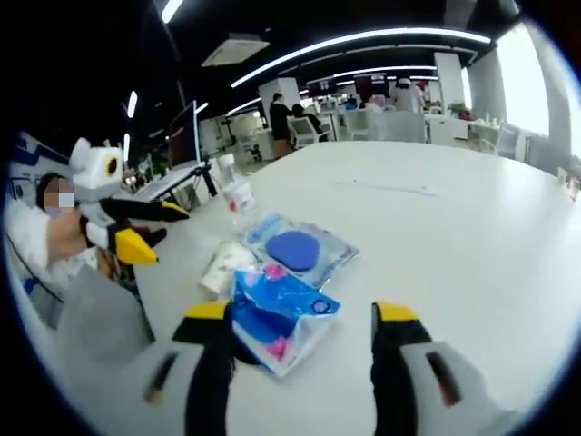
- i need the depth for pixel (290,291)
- about 219 millimetres
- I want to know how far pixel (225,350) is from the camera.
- about 69 millimetres
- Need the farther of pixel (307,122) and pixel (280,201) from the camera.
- pixel (307,122)
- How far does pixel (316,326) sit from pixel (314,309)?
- about 29 millimetres
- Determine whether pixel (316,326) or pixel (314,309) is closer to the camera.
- pixel (316,326)
